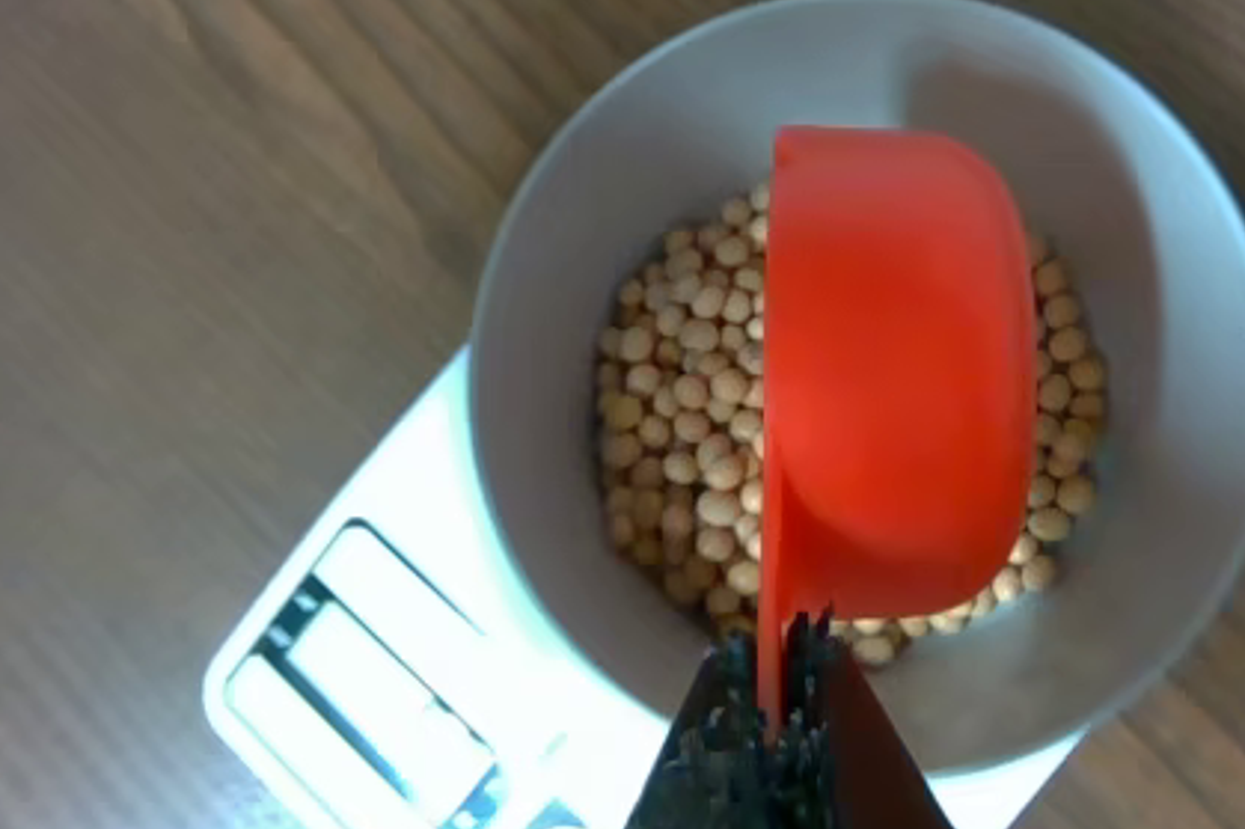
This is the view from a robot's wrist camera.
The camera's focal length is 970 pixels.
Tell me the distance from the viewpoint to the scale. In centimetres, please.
20.9 centimeters

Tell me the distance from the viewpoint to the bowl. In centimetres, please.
16.0 centimeters

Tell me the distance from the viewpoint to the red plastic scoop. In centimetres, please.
11.2 centimeters

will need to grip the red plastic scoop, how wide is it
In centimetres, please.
3.2 centimeters

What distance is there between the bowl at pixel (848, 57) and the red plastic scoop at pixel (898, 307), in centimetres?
6.6 centimeters

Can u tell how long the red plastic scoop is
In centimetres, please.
6.1 centimeters

